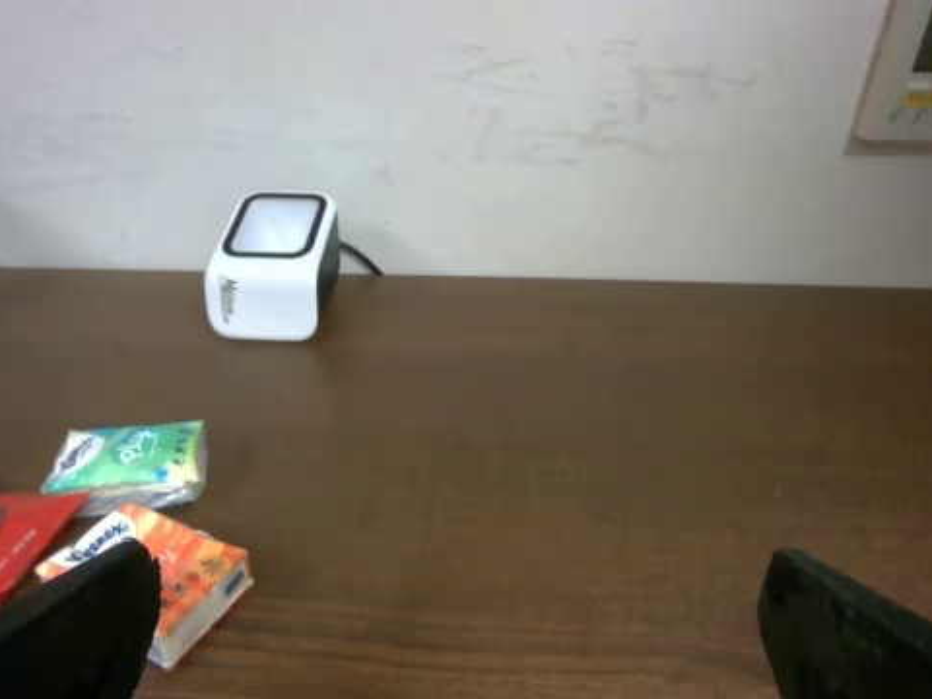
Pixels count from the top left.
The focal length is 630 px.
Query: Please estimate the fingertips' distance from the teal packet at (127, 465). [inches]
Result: 11.6
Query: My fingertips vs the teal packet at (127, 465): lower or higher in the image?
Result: lower
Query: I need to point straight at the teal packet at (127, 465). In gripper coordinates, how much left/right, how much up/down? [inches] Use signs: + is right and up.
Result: -6.9, -4.9
